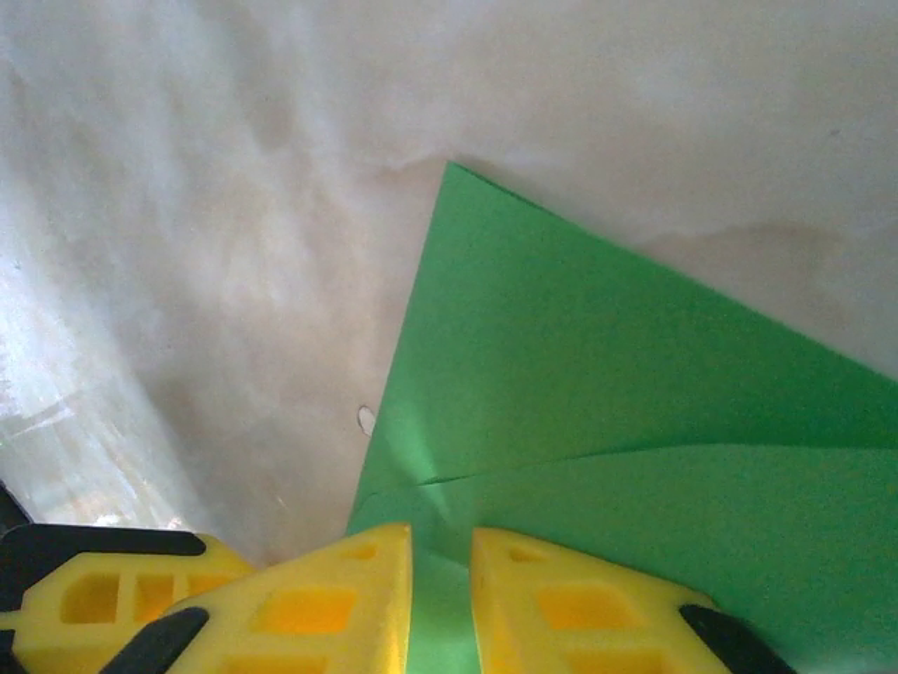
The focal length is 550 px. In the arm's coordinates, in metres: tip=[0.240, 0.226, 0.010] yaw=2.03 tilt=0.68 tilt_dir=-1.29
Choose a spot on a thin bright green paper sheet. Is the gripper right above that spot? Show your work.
Thin bright green paper sheet: at (581, 399)
Spot straight below the gripper: (452, 551)
Gap right in the picture ≈ 0.020 m
Gap up in the picture ≈ 0.035 m
Picture right, in the arm's axes = (cos(yaw), sin(yaw)) = (cos(2.03), sin(2.03)) = (-0.443, 0.896)
Picture up, in the arm's axes = (-sin(yaw), cos(yaw)) = (-0.896, -0.443)
Move = gap right × picture right + gap up × picture up = 0.020 × (-0.443, 0.896) + 0.035 × (-0.896, -0.443) = (-0.040, 0.002) m
New position = tip + move = (0.240, 0.226) + (-0.040, 0.002) = (0.200, 0.228) m
Distance to move = √((-0.040)² + 0.002²) = 0.040 m
Lined up (within 0.02 m)? 0.040 ≥ 0.02, so no
